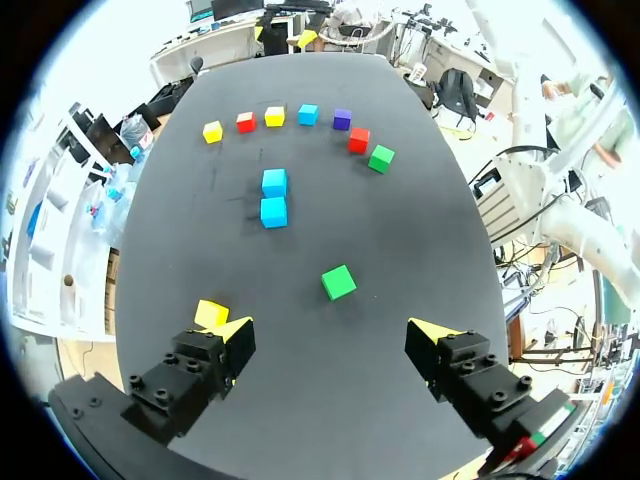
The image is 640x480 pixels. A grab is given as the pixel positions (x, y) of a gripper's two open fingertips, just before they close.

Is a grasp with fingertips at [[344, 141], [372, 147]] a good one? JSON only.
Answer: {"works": true}

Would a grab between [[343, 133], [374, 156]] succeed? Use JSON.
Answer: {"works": false, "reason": "blocked"}

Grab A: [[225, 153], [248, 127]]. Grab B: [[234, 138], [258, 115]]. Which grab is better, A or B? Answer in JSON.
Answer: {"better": "B", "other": "finger_hits_object"}

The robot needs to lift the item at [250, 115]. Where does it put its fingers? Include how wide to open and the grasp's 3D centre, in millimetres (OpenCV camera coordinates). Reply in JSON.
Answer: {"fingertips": [[235, 128], [260, 123]], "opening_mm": 52, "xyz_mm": [-160, -232, 343]}

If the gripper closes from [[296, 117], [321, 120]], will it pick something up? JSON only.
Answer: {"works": true}

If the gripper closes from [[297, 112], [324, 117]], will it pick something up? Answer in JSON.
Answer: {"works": true}

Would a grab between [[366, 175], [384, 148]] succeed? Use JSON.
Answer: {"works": true}

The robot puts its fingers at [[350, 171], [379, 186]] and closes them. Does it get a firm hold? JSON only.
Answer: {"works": false, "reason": "misses"}

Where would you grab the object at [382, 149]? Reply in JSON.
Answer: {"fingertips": [[365, 156], [393, 169]]}

